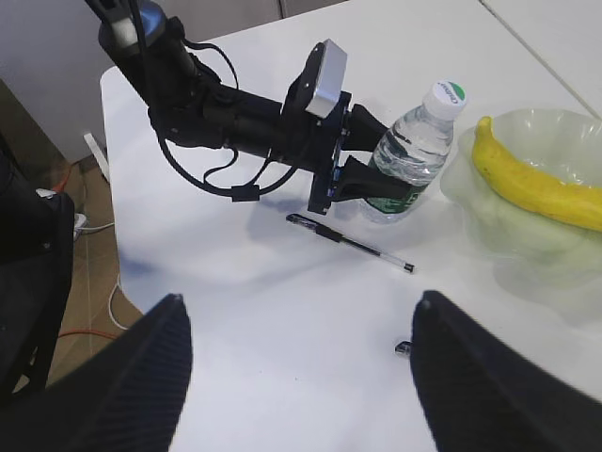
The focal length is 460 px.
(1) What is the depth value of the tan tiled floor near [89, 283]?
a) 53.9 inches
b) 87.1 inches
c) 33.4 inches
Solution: a
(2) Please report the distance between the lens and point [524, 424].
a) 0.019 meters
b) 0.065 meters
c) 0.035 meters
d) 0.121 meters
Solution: b
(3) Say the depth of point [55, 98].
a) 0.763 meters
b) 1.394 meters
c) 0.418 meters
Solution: b
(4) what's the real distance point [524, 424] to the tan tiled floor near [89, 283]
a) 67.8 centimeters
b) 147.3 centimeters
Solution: b
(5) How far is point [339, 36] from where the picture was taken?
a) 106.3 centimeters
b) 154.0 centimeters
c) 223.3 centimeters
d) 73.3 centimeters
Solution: d
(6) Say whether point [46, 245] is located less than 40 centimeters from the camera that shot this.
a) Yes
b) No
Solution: b
